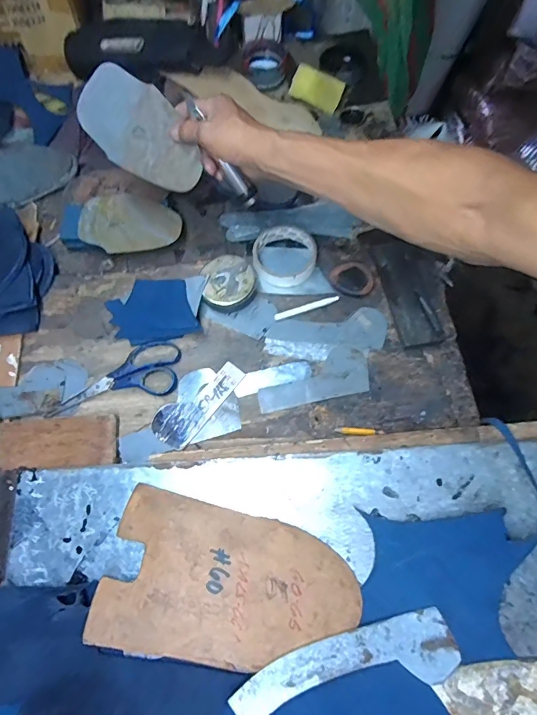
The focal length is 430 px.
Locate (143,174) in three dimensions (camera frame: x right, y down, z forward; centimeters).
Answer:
(-15.4, -22.6, 53.3)

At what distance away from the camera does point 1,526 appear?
47.9 centimetres

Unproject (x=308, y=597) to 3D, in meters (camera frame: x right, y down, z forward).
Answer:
(0.040, 0.239, 0.430)

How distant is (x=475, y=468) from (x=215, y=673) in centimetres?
32.6

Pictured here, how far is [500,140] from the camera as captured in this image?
1500 mm

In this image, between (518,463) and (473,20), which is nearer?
(518,463)

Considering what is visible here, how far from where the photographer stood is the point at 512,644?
40.8 cm

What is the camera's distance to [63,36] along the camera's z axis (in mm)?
690

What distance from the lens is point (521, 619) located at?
1.359ft

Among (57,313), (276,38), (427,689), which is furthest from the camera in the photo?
(276,38)

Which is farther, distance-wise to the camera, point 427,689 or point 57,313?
point 57,313

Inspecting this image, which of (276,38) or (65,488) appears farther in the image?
(276,38)

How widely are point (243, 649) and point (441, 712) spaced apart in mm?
187

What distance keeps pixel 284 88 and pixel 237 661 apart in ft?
2.725

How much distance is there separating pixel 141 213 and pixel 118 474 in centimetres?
36.2

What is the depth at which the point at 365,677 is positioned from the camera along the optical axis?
40.1 centimetres

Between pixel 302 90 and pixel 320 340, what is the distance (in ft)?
1.512

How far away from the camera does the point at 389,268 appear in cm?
57.5

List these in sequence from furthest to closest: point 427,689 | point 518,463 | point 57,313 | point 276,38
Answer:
point 276,38 > point 57,313 > point 518,463 > point 427,689

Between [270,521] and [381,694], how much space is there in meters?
0.180

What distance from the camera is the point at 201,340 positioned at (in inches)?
22.38

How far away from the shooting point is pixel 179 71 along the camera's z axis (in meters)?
0.668

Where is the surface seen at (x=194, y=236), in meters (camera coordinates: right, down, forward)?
(-0.110, -0.181, 0.645)
